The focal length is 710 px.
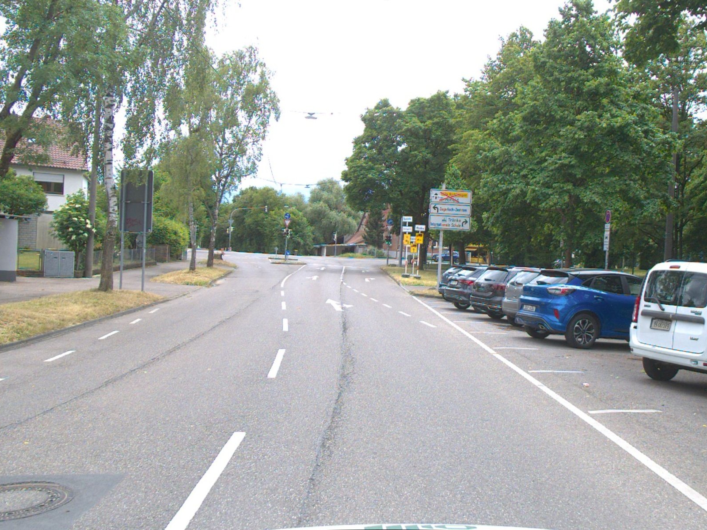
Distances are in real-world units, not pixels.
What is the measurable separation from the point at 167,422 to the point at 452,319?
12.0m

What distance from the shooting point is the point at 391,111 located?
184 feet

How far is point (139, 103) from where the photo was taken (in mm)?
21712

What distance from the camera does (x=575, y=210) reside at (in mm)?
26584

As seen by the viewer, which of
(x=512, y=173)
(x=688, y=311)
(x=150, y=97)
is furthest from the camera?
(x=512, y=173)

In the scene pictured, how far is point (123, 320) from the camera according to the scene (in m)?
18.3

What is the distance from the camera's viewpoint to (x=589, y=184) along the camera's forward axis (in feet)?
86.5

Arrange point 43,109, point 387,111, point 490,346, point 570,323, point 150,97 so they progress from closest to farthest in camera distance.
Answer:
1. point 490,346
2. point 570,323
3. point 43,109
4. point 150,97
5. point 387,111

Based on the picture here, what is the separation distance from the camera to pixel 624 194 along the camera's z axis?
26843mm

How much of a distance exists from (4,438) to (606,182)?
23.5m

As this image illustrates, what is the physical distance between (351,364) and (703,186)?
25.9 metres

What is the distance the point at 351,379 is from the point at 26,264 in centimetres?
2896

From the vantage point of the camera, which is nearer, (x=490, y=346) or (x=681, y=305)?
(x=681, y=305)

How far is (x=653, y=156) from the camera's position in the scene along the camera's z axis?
92.0 ft

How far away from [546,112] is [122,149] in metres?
15.5

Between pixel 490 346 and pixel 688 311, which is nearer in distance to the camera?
pixel 688 311

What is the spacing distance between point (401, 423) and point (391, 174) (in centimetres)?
4828

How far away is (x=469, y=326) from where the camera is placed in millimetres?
16457

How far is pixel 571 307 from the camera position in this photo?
534 inches

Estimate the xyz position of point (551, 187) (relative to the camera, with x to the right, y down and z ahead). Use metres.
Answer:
(7.35, -2.73, 26.15)

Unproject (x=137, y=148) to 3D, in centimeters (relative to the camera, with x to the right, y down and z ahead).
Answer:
(-682, -353, 2285)

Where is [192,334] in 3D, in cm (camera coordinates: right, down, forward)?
(-334, 138, 1502)
